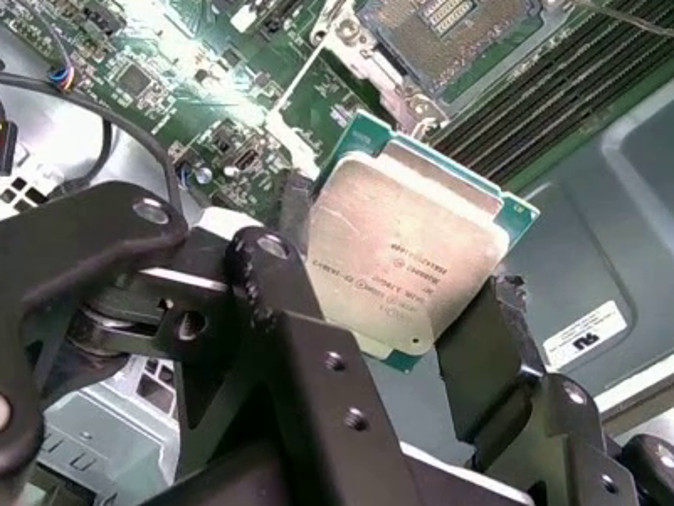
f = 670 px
Query: Give me the range from the camera to the spot at pixel (x=217, y=57). Give it in centimetres. A rough figure will do. Digits only.
Result: 30
Query: Is the camera more than 4 cm away from the spot at pixel (x=597, y=481)? Reply YES or NO.
Result: YES
Query: Need to know how much deeper the spot at pixel (x=76, y=501) is than the spot at pixel (x=605, y=291). Give it in centimetres. A rough figure will do. Digits only.
Result: 9
Query: Quick one: depth of the spot at pixel (x=619, y=143)? Give it in centimetres. A rough figure will do. Digits only.
Result: 30
Query: What's the 3D distance the spot at pixel (x=619, y=143) to the spot at pixel (x=605, y=291)? Give it in centimetres. A rough figure will do. Digits only.
Result: 9
Query: If I drew a straight line from the spot at pixel (x=76, y=32) to the spot at pixel (x=597, y=481), how long would it be? Give it in centimetres. A rough figure will do. Digits only.
Result: 28
Query: Determine the distance from the spot at pixel (x=39, y=503) to the spot at pixel (x=76, y=501). Give it in centimetres. A rough figure will do. Digits only.
Result: 2
